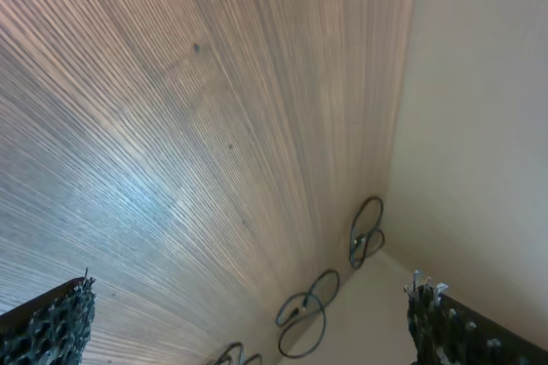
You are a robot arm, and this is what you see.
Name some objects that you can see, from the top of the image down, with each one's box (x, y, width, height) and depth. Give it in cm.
black cable: [349, 196, 36, 74]; 81.6 cm
black cable: [275, 270, 65, 89]; 82.4 cm

